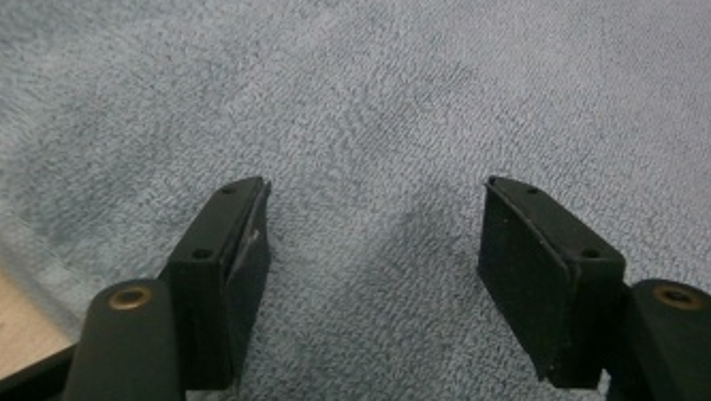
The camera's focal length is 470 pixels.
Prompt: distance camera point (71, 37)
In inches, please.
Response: Looks like 4.9 inches.

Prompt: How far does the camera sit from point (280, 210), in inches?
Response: Its depth is about 4.4 inches.

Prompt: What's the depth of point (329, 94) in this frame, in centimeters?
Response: Somewhere near 13.9 centimeters.

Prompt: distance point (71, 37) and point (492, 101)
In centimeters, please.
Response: Close to 13.3 centimeters.

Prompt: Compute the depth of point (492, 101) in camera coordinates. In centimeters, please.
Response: Point (492, 101) sits about 16.1 centimeters away.

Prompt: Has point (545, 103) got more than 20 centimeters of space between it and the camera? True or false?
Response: false

